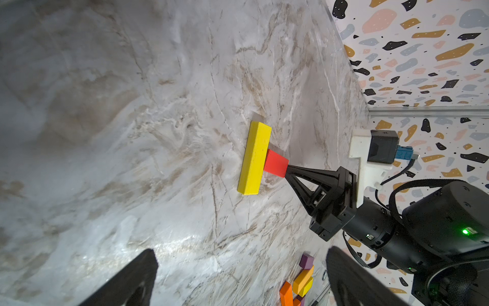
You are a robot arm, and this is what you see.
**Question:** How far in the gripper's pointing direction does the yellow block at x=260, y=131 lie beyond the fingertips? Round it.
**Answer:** about 15 cm

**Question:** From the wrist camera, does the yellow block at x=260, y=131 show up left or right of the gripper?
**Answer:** right

